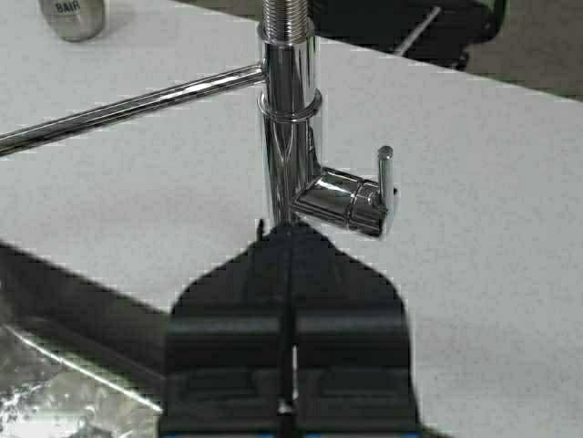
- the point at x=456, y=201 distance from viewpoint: 0.626 metres
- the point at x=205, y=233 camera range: 0.601 metres
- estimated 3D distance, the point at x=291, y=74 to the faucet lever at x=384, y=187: 0.088 metres
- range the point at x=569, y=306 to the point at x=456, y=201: 0.154 metres
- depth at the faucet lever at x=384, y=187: 0.351 metres
